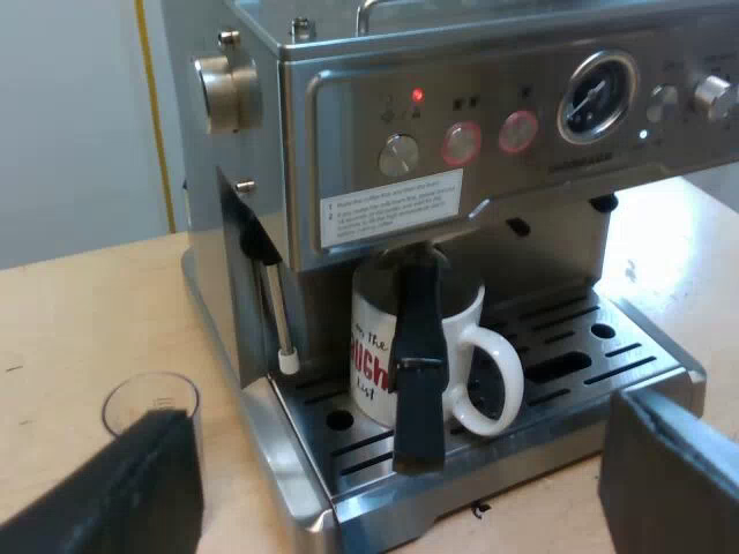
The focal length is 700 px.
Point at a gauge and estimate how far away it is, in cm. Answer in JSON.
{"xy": [602, 91], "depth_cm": 32.7}
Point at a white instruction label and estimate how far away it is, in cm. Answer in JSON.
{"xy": [388, 208], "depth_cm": 30.4}
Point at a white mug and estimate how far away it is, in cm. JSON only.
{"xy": [373, 326], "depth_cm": 41.0}
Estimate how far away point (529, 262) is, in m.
0.545
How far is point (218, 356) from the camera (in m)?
0.521
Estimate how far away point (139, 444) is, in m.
0.100
